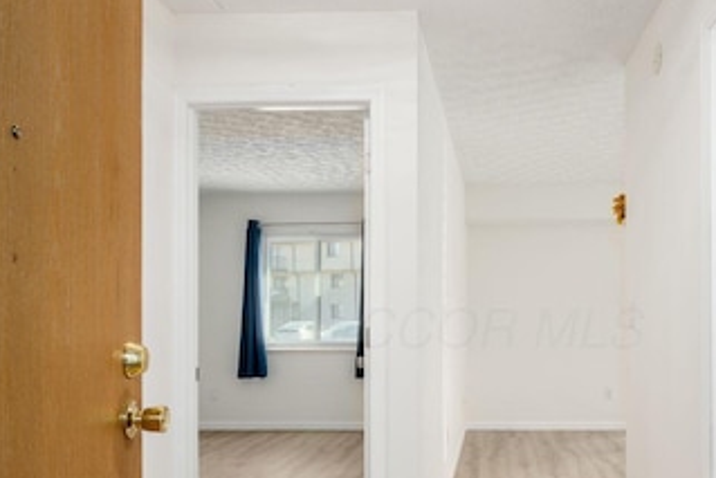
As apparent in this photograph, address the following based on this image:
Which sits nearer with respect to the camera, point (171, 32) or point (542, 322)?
point (171, 32)

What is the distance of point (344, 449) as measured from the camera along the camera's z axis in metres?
6.25

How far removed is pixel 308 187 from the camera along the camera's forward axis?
7284mm

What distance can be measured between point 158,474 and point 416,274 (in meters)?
1.25

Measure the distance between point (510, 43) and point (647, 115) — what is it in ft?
2.27

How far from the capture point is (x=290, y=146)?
5667 mm

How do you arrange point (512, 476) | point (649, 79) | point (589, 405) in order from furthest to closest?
point (589, 405) > point (512, 476) > point (649, 79)

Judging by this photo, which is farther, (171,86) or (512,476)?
(512,476)

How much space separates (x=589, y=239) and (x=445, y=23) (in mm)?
4323

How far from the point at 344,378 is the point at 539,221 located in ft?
8.34

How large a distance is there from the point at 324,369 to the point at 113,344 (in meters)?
6.43

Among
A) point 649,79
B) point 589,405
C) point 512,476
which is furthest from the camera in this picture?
point 589,405

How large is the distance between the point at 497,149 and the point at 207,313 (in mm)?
3724

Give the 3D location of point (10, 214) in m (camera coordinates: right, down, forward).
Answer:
(-0.38, -0.02, 0.91)

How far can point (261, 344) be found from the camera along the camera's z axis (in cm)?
748

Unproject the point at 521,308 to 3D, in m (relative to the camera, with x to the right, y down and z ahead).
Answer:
(1.62, 0.68, 6.94)

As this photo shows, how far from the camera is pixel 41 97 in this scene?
993 millimetres

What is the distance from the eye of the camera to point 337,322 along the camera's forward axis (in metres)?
7.58

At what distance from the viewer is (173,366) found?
300 cm

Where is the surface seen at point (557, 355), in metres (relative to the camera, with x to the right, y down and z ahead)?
(1.97, 1.15, 6.84)

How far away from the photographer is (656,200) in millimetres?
2753

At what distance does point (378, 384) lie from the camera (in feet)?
9.30
